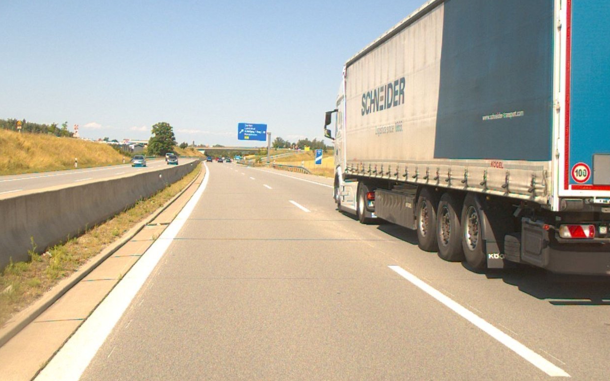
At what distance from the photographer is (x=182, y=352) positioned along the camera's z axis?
632cm

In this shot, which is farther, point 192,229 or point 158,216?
point 158,216

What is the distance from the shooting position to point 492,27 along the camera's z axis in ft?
34.0

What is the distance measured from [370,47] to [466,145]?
7.49 m

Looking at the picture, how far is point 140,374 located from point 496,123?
6057mm

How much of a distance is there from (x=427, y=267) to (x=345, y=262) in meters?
1.21

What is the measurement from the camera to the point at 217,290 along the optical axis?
9.25 meters

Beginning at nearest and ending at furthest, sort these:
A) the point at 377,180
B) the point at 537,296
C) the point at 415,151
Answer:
the point at 537,296, the point at 415,151, the point at 377,180

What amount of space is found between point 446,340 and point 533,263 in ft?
9.75

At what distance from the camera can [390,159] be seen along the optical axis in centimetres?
1633

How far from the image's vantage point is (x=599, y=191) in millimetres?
7480

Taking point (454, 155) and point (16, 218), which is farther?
point (454, 155)

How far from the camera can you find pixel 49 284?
9.21m

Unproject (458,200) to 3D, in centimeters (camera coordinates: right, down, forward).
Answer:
(234, 14, 1238)

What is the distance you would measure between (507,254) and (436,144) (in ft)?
10.5

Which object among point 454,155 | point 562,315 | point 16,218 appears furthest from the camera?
point 454,155

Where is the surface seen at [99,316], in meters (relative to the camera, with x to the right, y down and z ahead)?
(-1.98, 1.16, 7.65)

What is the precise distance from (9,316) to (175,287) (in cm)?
247

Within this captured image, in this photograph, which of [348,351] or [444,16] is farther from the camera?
[444,16]

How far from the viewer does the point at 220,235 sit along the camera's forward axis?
1583 centimetres

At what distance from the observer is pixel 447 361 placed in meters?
6.21

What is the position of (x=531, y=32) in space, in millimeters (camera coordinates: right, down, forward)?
(2546, -1704, 9140)

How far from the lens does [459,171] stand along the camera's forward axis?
11.7 metres
